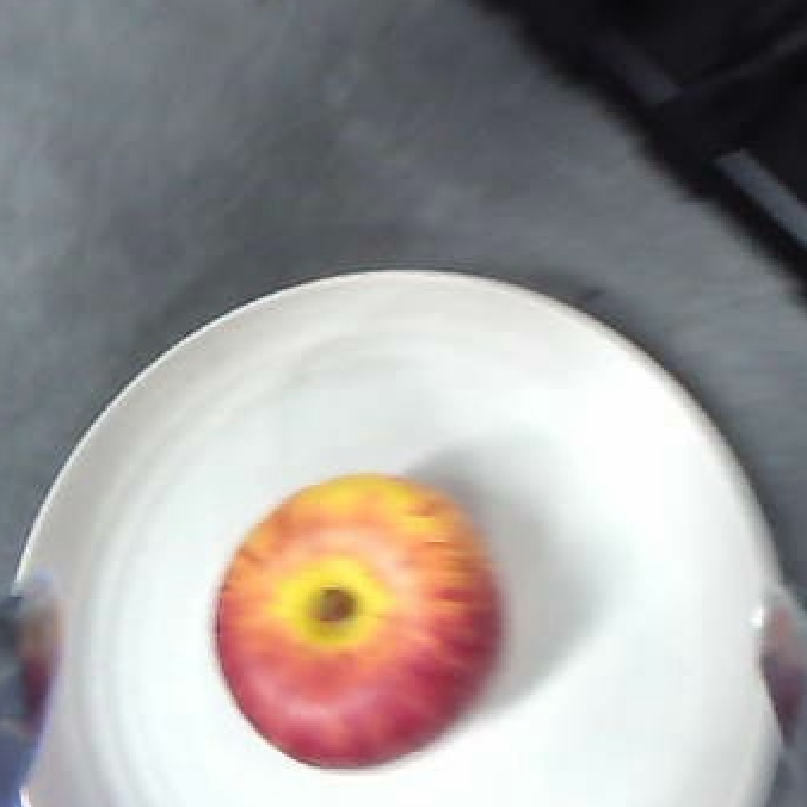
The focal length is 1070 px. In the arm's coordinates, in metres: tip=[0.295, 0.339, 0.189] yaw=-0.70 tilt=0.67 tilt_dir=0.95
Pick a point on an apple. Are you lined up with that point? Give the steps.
Apple: at (356, 617)
Spot straight below the gripper: (439, 663)
Gap right in the picture ≈ -0.018 m
Gap up in the picture ≈ 0.010 m
Picture right, in the arm's axes = (cos(yaw), sin(yaw)) = (cos(-0.70), sin(-0.70)) = (0.765, -0.644)
Picture up, in the arm's axes = (-sin(yaw), cos(yaw)) = (0.644, 0.765)
Move = gap right × picture right + gap up × picture up = -0.018 × (0.765, -0.644) + 0.010 × (0.644, 0.765) = (-0.007, 0.019) m
New position = tip + move = (0.295, 0.339) + (-0.007, 0.019) = (0.288, 0.358) m
Distance to move = √((-0.007)² + 0.019²) = 0.02025 m
Lined up (within 0.02 m)? 0.02025 ≥ 0.02, so no
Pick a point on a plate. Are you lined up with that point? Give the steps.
Plate: at (588, 454)
Spot straight below the gripper: (439, 663)
Gap right in the picture ≈ 0.041 m
Gap up in the picture ≈ 0.060 m
Picture right, in the arm's axes = (cos(yaw), sin(yaw)) = (cos(-0.70), sin(-0.70)) = (0.765, -0.644)
Picture up, in the arm's axes = (-sin(yaw), cos(yaw)) = (0.644, 0.765)
Move = gap right × picture right + gap up × picture up = 0.041 × (0.765, -0.644) + 0.060 × (0.644, 0.765) = (0.070, 0.019) m
New position = tip + move = (0.295, 0.339) + (0.070, 0.019) = (0.365, 0.358) m
Distance to move = √(0.070² + 0.019²) = 0.073 m
Lined up (within 0.02 m)? 0.073 ≥ 0.02, so no
